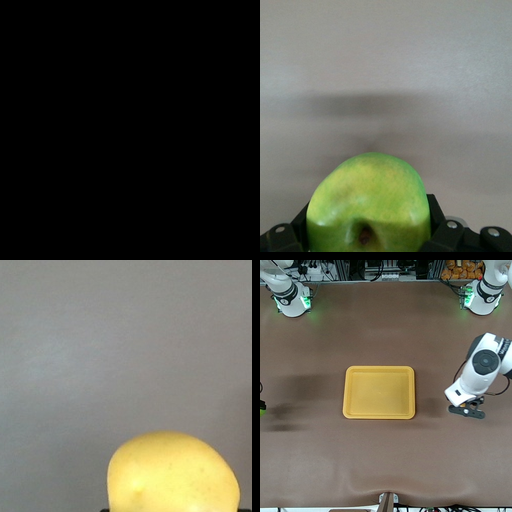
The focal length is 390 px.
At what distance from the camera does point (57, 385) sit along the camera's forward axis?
0.323 meters

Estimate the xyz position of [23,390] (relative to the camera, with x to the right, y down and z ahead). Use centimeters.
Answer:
(-7.9, 0.4, 33.1)

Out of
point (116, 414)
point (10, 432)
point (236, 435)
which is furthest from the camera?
point (10, 432)

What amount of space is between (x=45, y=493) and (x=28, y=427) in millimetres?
56

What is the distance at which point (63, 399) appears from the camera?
1.059 feet

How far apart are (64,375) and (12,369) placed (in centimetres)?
4.3

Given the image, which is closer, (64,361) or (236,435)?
(236,435)

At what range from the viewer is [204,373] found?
11.37 inches

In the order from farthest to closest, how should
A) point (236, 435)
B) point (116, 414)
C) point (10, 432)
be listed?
1. point (10, 432)
2. point (116, 414)
3. point (236, 435)

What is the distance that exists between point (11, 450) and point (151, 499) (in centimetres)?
22.6

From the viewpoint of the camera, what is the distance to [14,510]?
345mm

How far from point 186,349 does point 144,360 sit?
1.29 inches

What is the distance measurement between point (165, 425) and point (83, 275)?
0.425 feet

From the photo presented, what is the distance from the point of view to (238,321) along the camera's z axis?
278 mm

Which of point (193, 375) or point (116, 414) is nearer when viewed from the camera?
point (193, 375)

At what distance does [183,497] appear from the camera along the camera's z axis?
0.444 ft

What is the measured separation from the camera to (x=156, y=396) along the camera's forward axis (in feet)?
0.987

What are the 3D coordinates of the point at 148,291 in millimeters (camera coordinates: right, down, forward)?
(18, -70, 295)

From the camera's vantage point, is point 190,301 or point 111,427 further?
point 111,427

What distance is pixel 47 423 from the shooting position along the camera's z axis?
32.8cm

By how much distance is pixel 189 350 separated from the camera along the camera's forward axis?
290 millimetres

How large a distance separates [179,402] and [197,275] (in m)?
0.095

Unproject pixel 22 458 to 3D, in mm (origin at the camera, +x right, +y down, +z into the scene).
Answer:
(-82, 60, 338)
